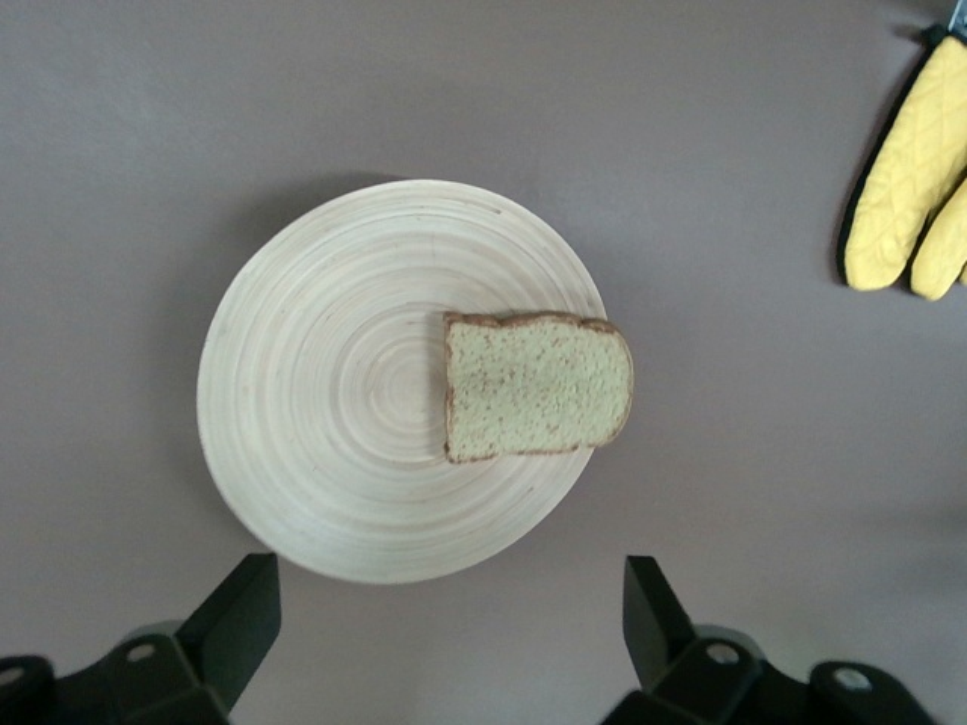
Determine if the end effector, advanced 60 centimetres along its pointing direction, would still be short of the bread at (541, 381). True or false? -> False
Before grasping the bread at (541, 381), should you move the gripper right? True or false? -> True
